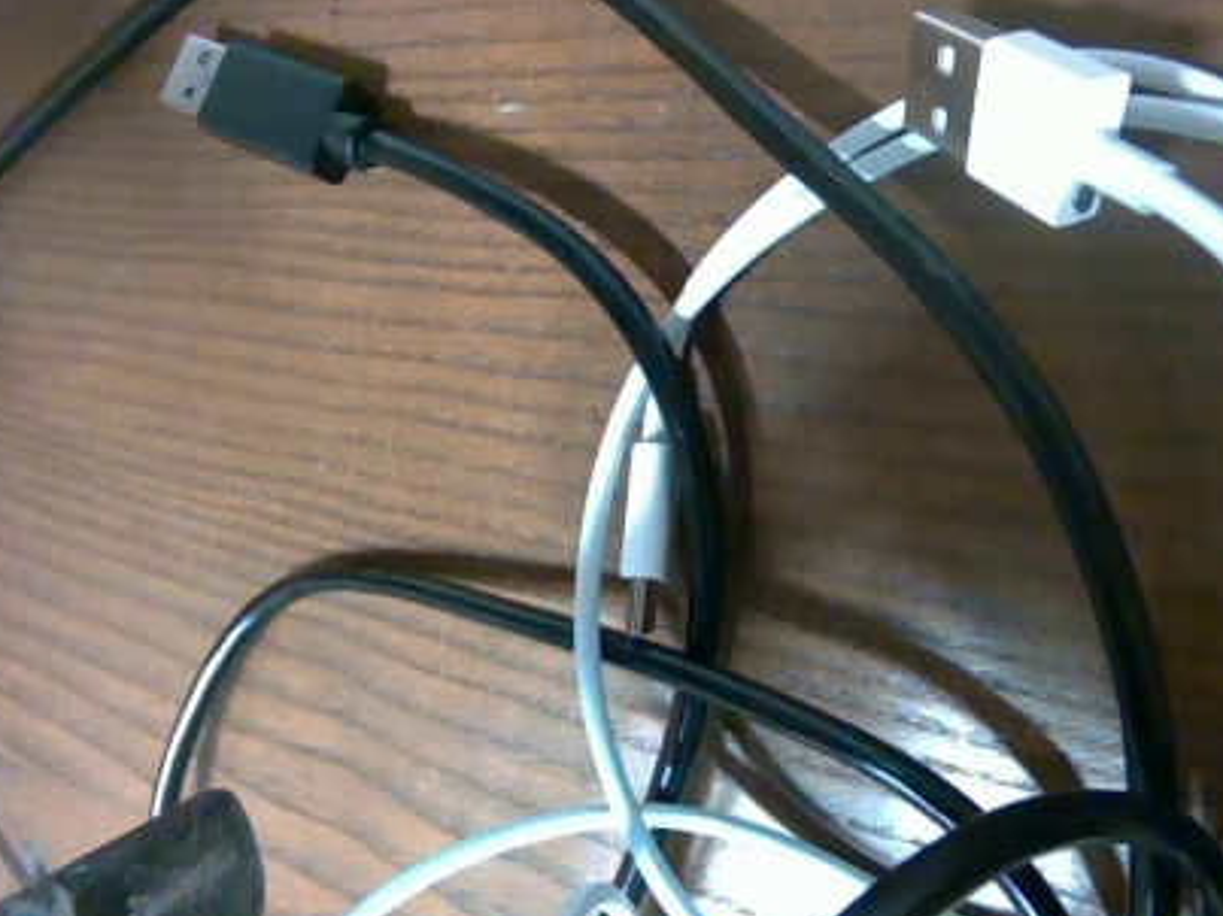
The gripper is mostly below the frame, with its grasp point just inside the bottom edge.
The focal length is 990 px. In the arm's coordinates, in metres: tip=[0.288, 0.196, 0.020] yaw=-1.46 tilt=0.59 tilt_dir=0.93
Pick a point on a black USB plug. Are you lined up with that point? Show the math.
Black USB plug: pixel (268, 101)
Going straight down, the gripper lands at: (830, 805)
Gap right in the picture ≈ -0.081 m
Gap up in the picture ≈ 0.095 m
Picture right, in the arm's axes = (cos(yaw), sin(yaw)) = (cos(-1.46), sin(-1.46)) = (0.111, -0.994)
Picture up, in the arm's axes = (-sin(yaw), cos(yaw)) = (0.994, 0.111)
Move = gap right * picture right + gap up * picture up = -0.081 * (0.111, -0.994) + 0.095 * (0.994, 0.111) = (0.085, 0.091) m
Target = tip + move = (0.288, 0.196) + (0.085, 0.091) = (0.373, 0.287) m
Length of the move = sqrt(0.085^2 + 0.091^2) = 0.125 m
Lined up (within 0.02 m)? 0.125 >= 0.02, so no
